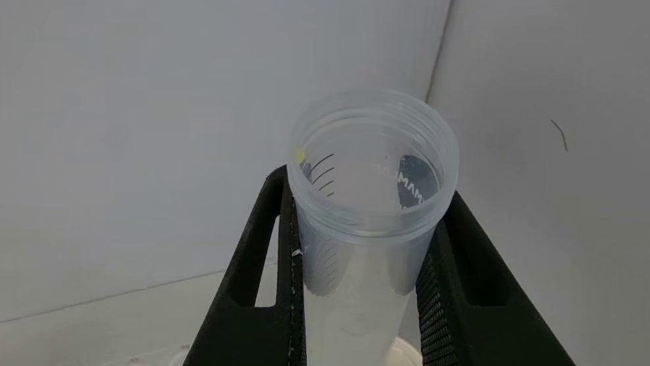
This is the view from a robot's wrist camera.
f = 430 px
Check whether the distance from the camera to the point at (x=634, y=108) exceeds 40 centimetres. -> no
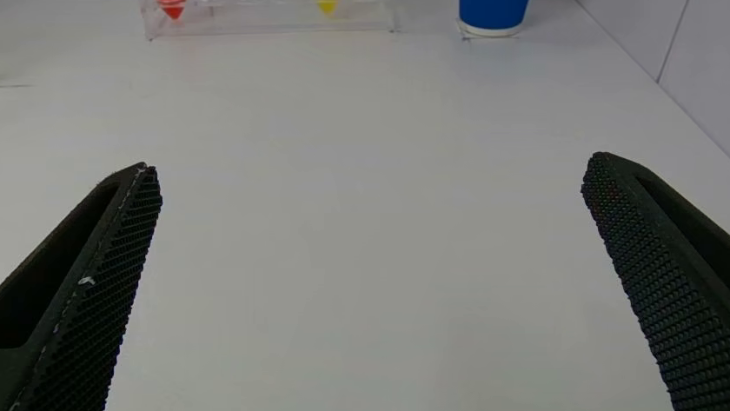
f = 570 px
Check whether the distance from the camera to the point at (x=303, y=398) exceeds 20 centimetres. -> yes
